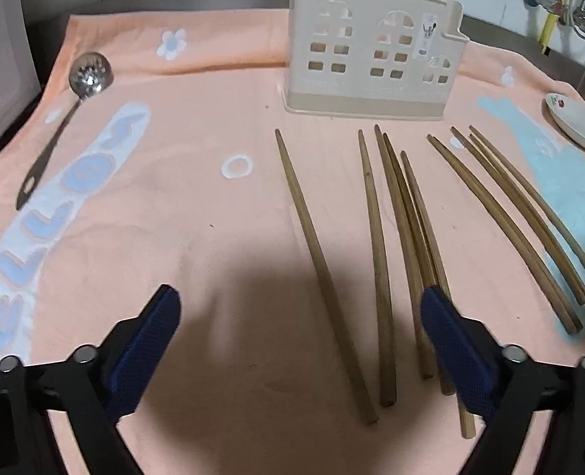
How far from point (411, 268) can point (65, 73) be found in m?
0.473

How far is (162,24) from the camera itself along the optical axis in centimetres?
31.7

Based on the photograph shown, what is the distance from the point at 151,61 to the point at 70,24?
0.475ft

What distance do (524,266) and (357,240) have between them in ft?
0.466

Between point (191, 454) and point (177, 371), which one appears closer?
point (191, 454)

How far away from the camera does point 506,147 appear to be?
1.001ft

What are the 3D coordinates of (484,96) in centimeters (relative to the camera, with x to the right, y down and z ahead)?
(31.0, -21.8, 39.5)

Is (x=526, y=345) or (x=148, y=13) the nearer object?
(x=526, y=345)

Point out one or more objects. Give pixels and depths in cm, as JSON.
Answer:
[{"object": "holder", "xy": [374, 52], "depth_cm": 25.0}]

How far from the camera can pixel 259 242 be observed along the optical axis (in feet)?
0.654

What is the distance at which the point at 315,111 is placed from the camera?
301 millimetres

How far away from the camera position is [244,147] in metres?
0.259

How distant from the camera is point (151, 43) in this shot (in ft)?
1.081

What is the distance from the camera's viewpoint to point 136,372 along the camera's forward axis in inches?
2.96

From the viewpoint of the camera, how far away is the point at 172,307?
0.105 meters

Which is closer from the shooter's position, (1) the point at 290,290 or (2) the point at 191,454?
(2) the point at 191,454

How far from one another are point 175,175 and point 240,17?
254 mm

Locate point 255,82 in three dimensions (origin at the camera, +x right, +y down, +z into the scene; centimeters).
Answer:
(-4.6, -18.5, 34.1)
